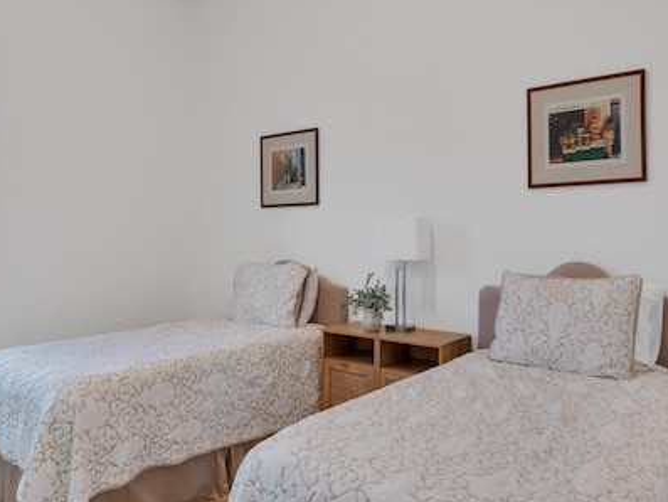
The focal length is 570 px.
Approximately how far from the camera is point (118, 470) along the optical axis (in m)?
2.16

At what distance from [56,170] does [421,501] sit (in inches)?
120

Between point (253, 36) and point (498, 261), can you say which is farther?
point (253, 36)

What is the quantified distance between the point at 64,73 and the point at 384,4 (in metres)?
1.99

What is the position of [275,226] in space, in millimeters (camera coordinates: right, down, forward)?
(-400, -166, 3770)

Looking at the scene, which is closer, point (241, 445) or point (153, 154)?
point (241, 445)

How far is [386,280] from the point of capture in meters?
3.26

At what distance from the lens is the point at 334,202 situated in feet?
11.4

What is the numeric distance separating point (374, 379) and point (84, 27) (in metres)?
2.80

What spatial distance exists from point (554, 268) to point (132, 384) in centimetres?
194

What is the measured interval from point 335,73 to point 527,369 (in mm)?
2067

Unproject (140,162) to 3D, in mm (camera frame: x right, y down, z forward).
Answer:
(-1353, -618, 3870)

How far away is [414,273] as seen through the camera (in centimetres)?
316

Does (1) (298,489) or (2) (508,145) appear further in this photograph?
(2) (508,145)

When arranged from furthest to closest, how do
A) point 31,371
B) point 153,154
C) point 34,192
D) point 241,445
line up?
point 153,154, point 34,192, point 241,445, point 31,371

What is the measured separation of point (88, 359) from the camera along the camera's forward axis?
2.43 meters

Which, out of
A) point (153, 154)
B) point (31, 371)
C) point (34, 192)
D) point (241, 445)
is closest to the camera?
point (31, 371)

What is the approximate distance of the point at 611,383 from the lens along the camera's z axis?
6.96ft

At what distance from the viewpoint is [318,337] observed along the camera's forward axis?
3.11 metres

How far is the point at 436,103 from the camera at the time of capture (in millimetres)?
3054

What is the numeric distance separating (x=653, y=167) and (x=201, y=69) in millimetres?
3060

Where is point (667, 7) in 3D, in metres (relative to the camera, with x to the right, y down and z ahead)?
(1.39, -1.02, 2.43)

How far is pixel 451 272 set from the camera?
303 centimetres
